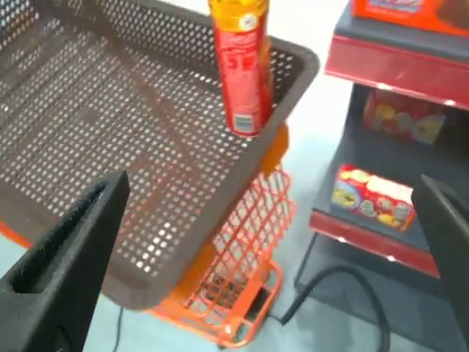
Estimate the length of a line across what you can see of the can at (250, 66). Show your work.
Physical size ≈ 5.3 cm
Opposite edges: (219, 68), (269, 66)
Size in the image = √((269 − 219)² + (68 − 66)²) = 50 px
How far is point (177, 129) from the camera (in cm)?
49.6
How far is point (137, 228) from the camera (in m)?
0.43
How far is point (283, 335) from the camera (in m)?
1.05
